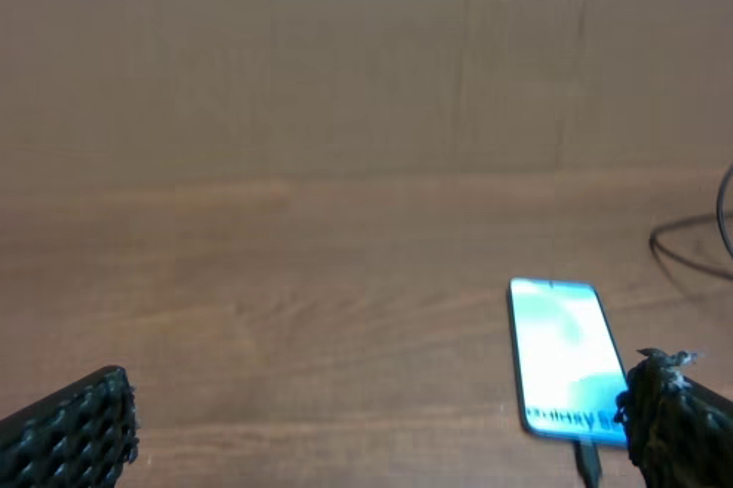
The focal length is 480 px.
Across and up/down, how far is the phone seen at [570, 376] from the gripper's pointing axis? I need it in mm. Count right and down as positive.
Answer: (+146, +178)
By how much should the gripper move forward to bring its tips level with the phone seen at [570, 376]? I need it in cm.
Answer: 18.9
